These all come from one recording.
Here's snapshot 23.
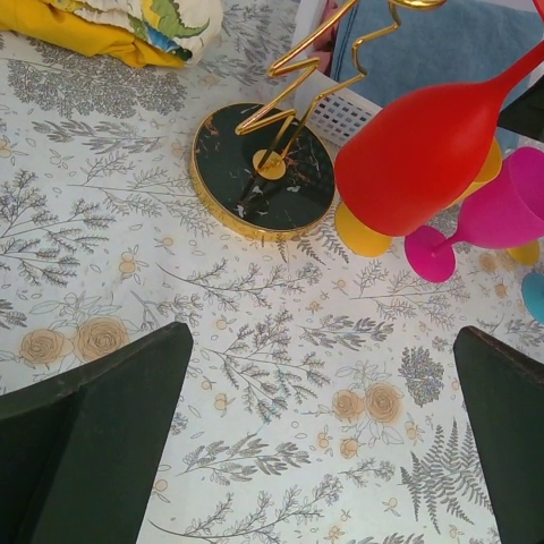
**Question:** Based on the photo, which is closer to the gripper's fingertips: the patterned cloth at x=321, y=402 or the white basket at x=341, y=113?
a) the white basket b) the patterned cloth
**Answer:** b

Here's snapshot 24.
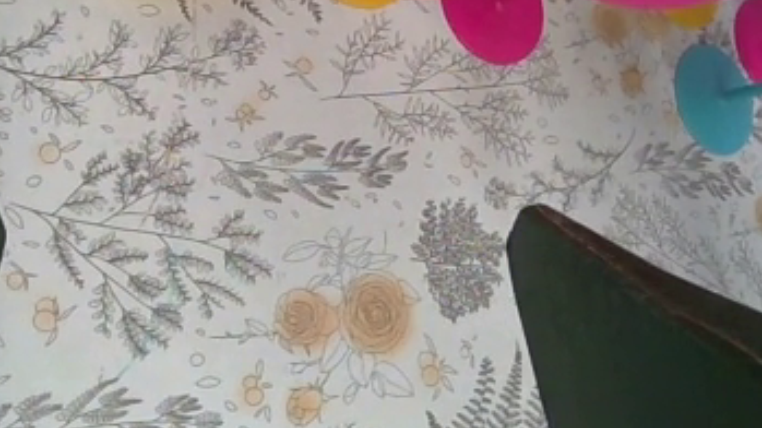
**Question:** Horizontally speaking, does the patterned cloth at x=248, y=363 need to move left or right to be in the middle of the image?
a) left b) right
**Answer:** b

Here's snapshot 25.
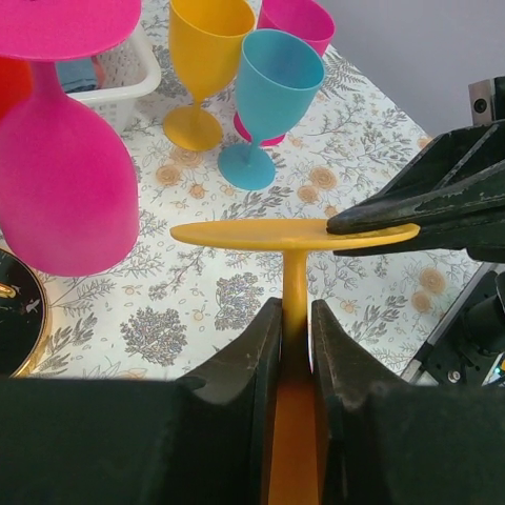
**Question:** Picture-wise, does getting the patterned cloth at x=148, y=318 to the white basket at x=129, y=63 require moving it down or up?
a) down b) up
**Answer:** b

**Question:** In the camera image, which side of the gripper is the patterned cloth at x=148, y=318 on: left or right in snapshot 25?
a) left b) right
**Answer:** a

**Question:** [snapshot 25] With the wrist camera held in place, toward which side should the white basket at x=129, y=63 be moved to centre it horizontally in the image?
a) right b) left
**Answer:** a

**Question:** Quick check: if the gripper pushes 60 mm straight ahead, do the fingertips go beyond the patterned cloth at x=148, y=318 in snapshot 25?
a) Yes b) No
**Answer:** b

